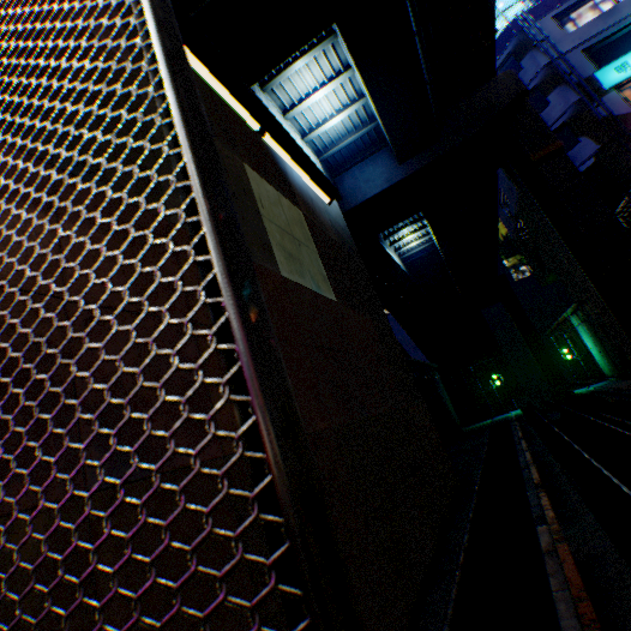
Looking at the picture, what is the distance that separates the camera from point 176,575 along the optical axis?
10.1ft

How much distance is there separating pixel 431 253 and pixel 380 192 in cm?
1881

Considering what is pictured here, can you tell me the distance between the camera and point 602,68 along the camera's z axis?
20.2 metres

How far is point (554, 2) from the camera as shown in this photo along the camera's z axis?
21.8 metres

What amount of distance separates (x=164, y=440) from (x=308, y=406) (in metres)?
3.06

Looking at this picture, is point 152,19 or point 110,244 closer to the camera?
point 152,19

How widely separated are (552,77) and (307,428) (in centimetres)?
2548

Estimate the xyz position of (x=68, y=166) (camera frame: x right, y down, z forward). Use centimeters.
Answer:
(-253, -154, 376)

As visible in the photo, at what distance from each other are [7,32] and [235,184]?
13.6 ft

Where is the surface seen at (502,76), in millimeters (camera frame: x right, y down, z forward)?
(8627, -11146, 17362)

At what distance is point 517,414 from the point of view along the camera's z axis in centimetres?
3153

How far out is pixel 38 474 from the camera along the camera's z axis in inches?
97.8

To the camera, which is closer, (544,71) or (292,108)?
(292,108)

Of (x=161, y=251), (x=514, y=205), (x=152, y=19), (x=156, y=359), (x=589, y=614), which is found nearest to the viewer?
(x=152, y=19)

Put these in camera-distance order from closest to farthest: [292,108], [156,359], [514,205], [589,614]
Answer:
1. [156,359]
2. [589,614]
3. [292,108]
4. [514,205]

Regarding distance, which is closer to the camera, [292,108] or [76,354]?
[76,354]

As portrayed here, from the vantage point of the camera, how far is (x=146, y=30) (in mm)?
660

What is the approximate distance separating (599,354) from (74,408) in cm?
3799

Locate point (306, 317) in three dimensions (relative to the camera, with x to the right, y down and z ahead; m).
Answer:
(-0.20, 0.01, 7.84)

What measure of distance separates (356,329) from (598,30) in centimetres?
2368

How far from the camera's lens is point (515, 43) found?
22.6 metres

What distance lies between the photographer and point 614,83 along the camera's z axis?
65.2ft

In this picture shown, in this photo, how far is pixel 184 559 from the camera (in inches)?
125
